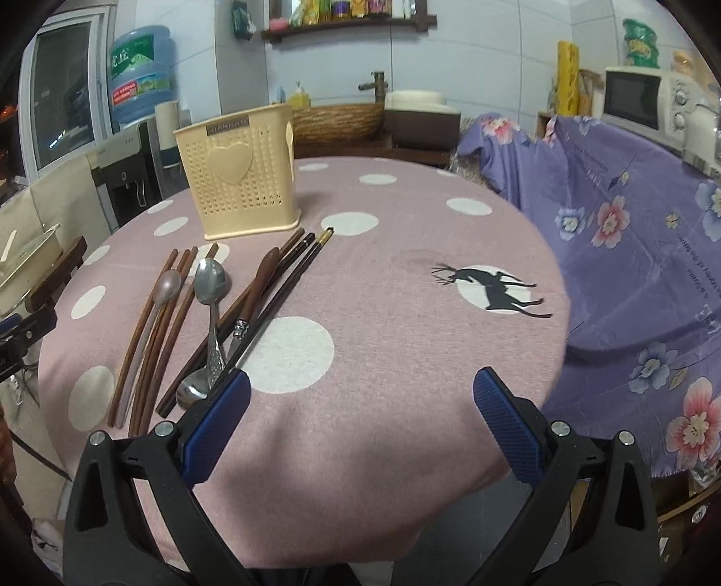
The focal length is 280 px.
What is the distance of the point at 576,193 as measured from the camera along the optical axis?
26.56 inches

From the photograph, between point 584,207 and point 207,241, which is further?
point 584,207

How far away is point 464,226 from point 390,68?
1.07 metres

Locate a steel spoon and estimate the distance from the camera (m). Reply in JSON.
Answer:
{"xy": [210, 282], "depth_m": 0.228}

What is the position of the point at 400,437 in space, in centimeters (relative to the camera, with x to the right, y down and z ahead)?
(2.1, 7.9, 13.5)

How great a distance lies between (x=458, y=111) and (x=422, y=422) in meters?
0.83

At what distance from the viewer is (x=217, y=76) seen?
0.68 metres

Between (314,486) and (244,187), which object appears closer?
(314,486)

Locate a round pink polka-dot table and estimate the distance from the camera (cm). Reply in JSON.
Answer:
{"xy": [397, 325], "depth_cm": 20.1}

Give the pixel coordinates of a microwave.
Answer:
[645,104]

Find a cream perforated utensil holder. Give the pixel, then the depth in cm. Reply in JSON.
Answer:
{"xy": [239, 180], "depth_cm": 28.5}

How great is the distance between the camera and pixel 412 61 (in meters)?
0.88

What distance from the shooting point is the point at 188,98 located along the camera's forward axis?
0.72 m

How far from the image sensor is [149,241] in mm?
352

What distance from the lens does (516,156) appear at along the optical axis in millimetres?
645

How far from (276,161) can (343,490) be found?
30.7 centimetres

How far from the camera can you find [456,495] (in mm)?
106

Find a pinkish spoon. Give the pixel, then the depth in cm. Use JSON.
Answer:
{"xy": [167, 286], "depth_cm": 21.7}

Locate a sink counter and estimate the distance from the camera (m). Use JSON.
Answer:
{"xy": [361, 122], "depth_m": 0.783}

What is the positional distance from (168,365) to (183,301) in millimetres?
72

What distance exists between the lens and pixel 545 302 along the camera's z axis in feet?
0.69

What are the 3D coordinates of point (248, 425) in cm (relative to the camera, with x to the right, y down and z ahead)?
(-6.6, 7.9, 14.0)

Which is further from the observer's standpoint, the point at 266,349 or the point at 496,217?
the point at 496,217
